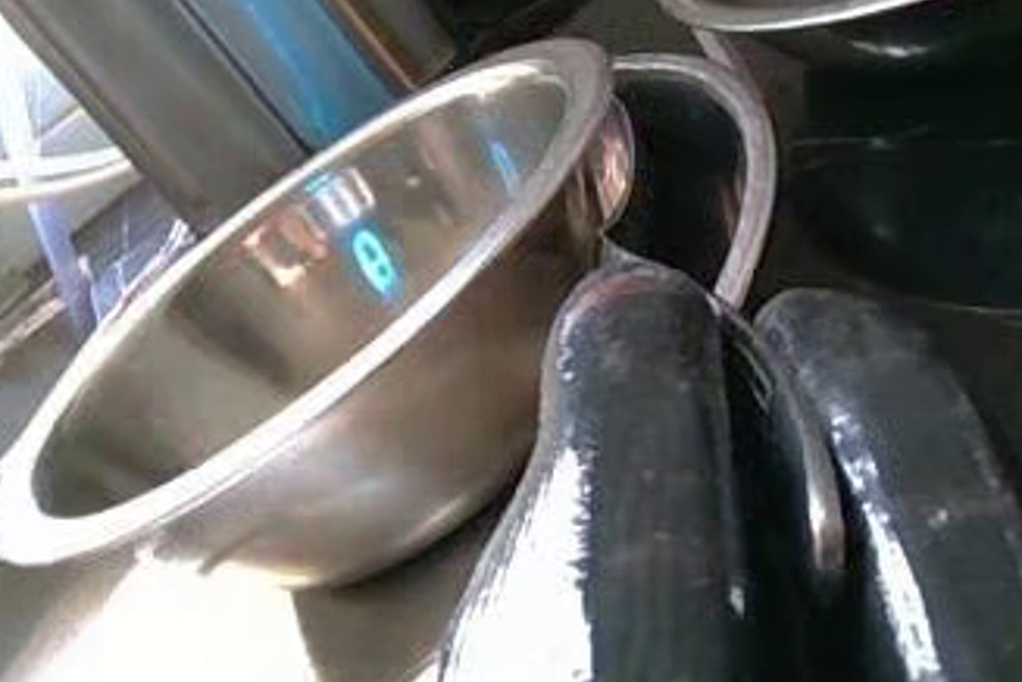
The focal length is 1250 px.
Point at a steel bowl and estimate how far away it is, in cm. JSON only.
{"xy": [251, 370], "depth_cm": 24.2}
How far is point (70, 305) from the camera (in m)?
0.53
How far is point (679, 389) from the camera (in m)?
0.07
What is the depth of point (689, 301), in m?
0.08
